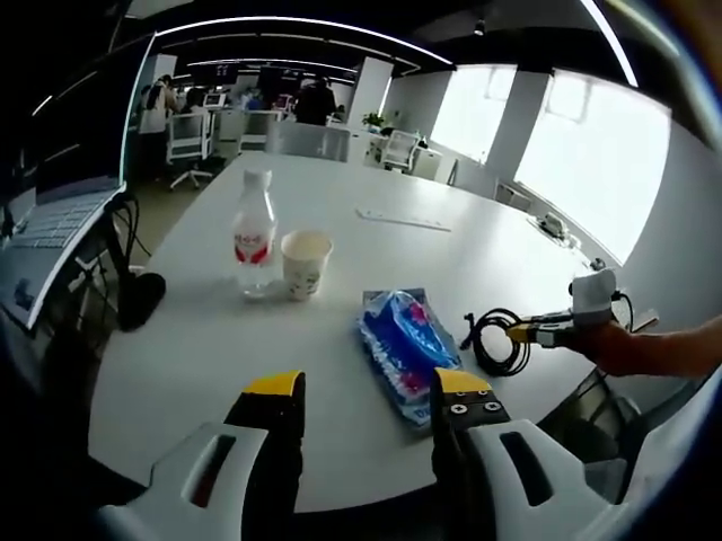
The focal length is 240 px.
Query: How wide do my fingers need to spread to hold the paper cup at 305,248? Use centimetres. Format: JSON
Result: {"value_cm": 5.3}
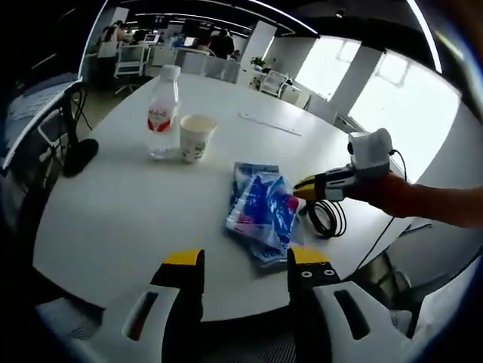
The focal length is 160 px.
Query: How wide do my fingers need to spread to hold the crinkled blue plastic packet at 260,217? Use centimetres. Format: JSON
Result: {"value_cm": 10.8}
